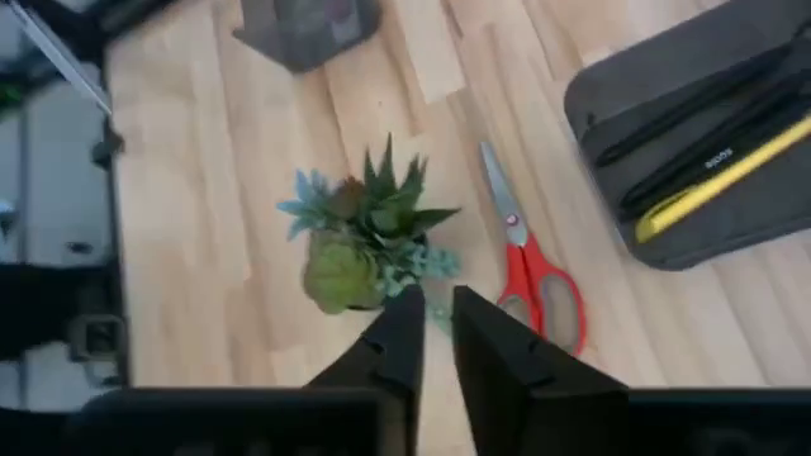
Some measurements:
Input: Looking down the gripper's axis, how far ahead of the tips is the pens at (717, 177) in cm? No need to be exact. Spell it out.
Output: Nineteen centimetres
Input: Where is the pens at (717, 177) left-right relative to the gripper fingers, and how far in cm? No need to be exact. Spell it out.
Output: Right by twenty-one centimetres
